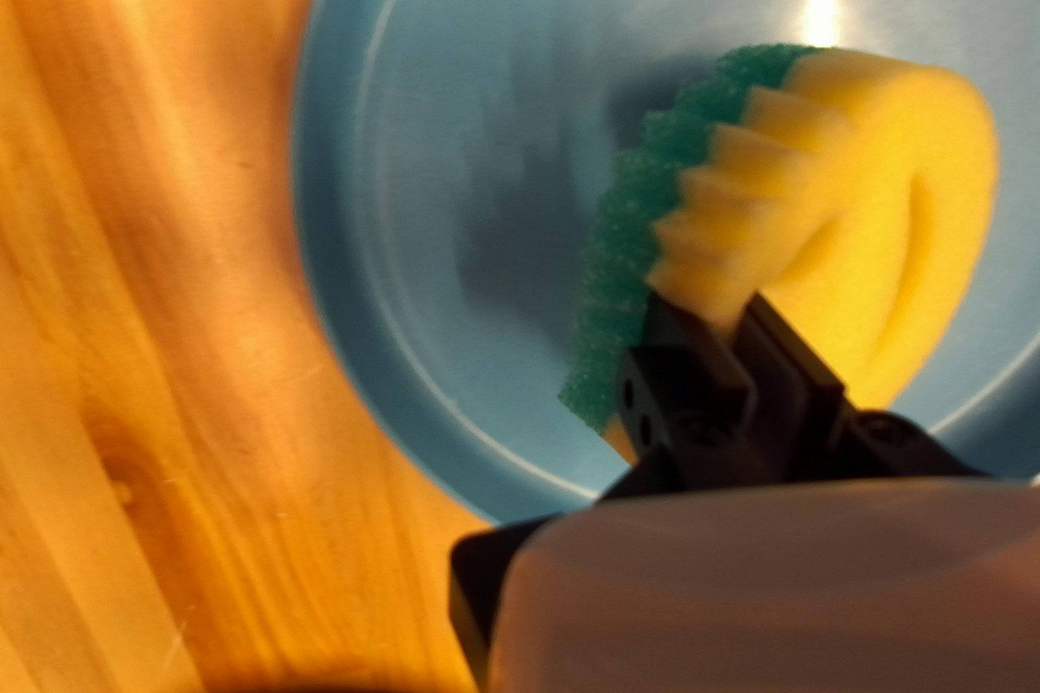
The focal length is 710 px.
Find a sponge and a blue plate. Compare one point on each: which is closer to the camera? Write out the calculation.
Sponge: at (803, 192), depth ≈ 13.2 cm
Blue plate: at (475, 100), depth ≈ 19.8 cm
Depths: 13.2 < 19.8
Answer: sponge
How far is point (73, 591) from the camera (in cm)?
27.6
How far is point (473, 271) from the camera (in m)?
0.217
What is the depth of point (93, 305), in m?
0.229
